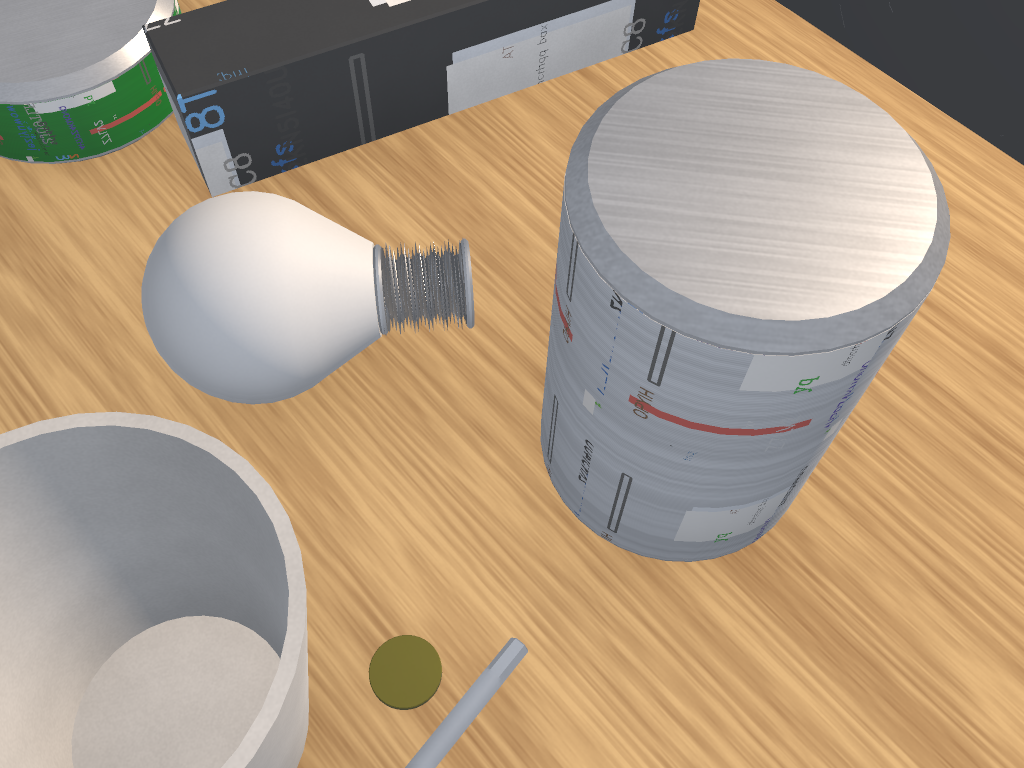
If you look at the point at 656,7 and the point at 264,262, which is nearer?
the point at 264,262

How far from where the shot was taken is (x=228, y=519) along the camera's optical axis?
0.201 m

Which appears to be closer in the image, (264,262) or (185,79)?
(264,262)

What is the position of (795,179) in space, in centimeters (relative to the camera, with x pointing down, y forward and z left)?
(-3.9, 18.4, -5.4)

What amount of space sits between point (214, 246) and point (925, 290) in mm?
162

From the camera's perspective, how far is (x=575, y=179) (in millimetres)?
186

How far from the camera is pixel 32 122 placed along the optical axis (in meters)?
0.308

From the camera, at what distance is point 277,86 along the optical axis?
299mm

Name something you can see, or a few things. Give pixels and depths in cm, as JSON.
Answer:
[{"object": "can", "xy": [726, 296], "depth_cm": 17.0}, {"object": "bulb", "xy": [284, 295], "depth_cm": 24.2}]

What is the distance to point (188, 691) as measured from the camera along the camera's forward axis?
23.7cm

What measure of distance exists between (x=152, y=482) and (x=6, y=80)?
17.2 cm

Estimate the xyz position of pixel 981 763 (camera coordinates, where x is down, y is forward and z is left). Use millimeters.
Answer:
(92, 236, -114)

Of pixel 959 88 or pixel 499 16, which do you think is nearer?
pixel 499 16

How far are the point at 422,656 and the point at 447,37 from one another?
0.194m

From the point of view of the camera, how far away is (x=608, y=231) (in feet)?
0.580

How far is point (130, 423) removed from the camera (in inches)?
7.32

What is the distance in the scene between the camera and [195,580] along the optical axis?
9.13 inches

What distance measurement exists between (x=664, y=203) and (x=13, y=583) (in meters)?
0.155
